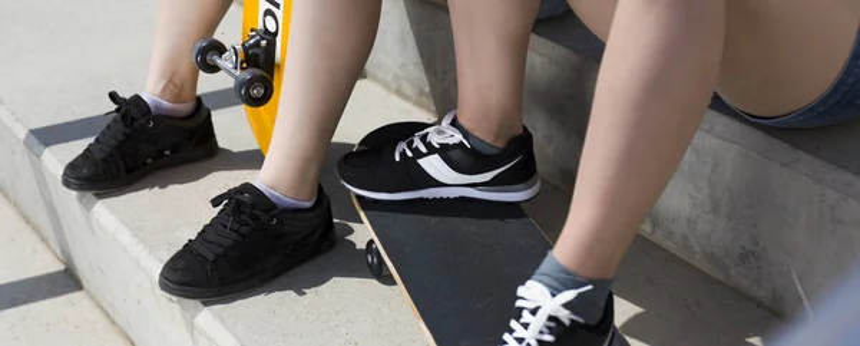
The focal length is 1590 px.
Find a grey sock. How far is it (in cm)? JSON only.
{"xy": [574, 282], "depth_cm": 171.9}
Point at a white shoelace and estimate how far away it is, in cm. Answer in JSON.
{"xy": [432, 138], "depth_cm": 210.1}
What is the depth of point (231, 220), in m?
2.08
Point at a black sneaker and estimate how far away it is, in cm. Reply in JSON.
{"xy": [440, 167], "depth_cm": 208.8}
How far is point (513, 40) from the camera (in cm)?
198.6
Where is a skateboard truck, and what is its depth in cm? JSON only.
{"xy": [241, 65], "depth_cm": 228.3}
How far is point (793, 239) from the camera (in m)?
1.94
